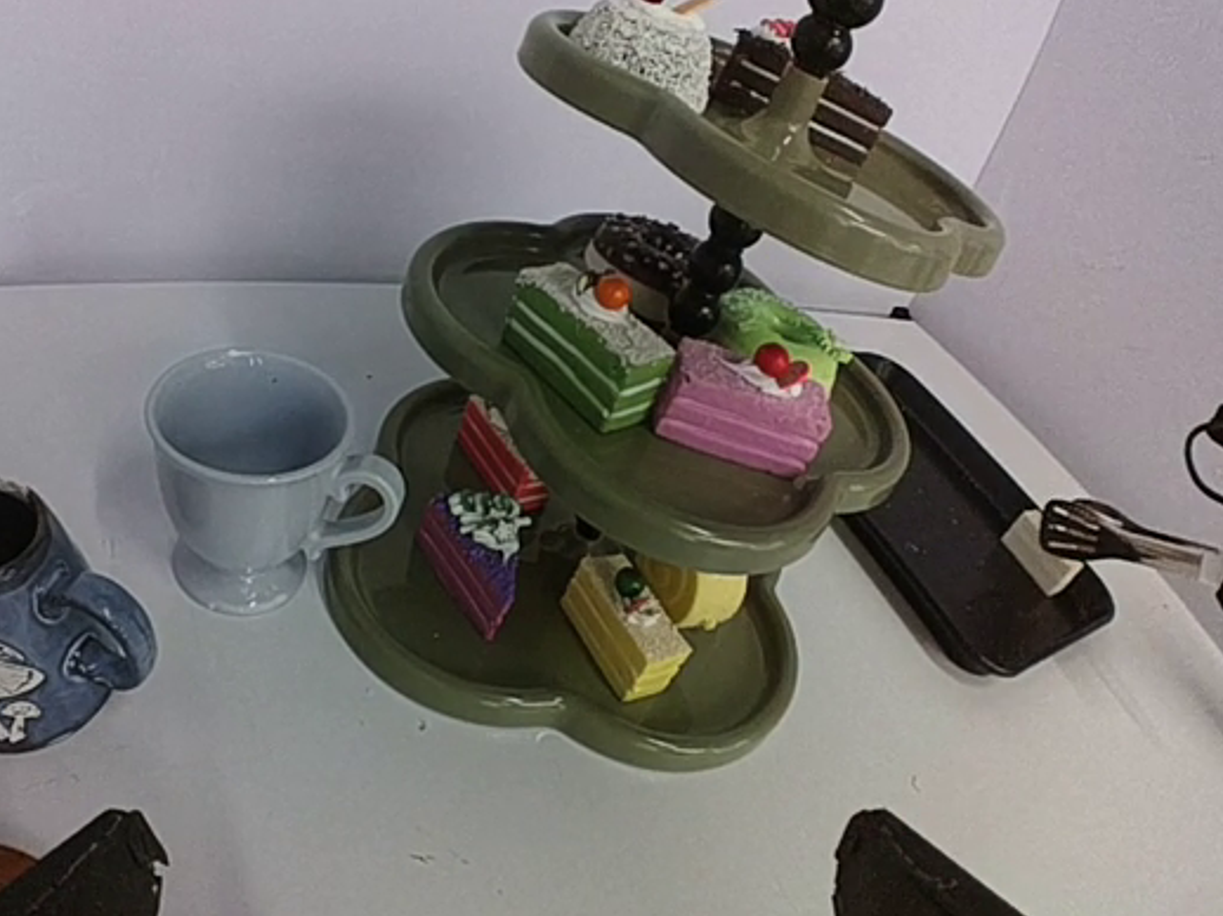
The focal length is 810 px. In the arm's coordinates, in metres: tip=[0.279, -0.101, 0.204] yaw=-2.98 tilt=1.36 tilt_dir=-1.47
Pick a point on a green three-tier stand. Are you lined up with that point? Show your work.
Green three-tier stand: pixel (548, 716)
Where the gripper would land if it went straight down: below the picture
Gap right in the picture ~ 0.075 m
Gap up in the picture ~ 0.160 m
Picture right, in the arm's axes = (cos(yaw), sin(yaw)) = (cos(-2.98), sin(-2.98)) = (-0.987, -0.161)
Picture up, in the arm's axes = (-sin(yaw), cos(yaw)) = (0.161, -0.987)
Move = gap right * picture right + gap up * picture up = 0.075 * (-0.987, -0.161) + 0.160 * (0.161, -0.987) = (-0.048, -0.170) m
New position = tip + move = (0.279, -0.101) + (-0.048, -0.170) = (0.231, -0.271) m
Distance to move = sqrt((-0.048)**2 + (-0.170)**2) = 0.177 m
Lined up (within 0.02 m)? 0.177 >= 0.02, so no
